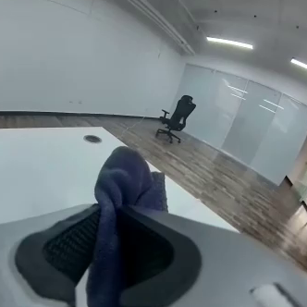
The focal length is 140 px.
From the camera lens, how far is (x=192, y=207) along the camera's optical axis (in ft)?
1.044

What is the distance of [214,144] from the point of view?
420.8cm

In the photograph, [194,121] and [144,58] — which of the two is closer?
[144,58]

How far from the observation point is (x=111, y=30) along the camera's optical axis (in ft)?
6.728

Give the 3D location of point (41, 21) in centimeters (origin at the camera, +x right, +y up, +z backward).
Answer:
(-153.2, 200.9, -108.9)

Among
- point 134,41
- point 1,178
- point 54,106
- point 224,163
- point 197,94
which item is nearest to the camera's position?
point 1,178

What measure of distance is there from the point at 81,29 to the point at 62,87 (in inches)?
44.51

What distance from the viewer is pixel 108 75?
256.7 cm

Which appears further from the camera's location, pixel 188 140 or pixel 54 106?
pixel 188 140

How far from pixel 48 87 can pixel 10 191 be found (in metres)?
2.534

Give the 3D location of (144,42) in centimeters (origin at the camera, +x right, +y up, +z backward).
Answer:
(-5.4, 261.9, -276.6)

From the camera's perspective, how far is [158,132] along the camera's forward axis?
3.347 m

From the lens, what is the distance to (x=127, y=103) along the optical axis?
3411mm

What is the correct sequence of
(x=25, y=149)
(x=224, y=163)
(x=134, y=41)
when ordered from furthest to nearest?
1. (x=224, y=163)
2. (x=134, y=41)
3. (x=25, y=149)

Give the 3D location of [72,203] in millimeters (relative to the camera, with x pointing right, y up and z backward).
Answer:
(-127, -85, -197)

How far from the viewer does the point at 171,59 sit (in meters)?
3.774

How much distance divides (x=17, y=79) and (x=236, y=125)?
5.044 metres

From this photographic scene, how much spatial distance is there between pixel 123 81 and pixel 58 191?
3.277 metres

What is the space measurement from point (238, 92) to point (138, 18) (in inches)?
124.86

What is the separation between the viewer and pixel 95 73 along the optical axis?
232.4cm

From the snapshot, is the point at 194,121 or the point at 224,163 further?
the point at 194,121

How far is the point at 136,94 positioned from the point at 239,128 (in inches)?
116.66

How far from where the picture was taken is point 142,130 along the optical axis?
127.76 inches
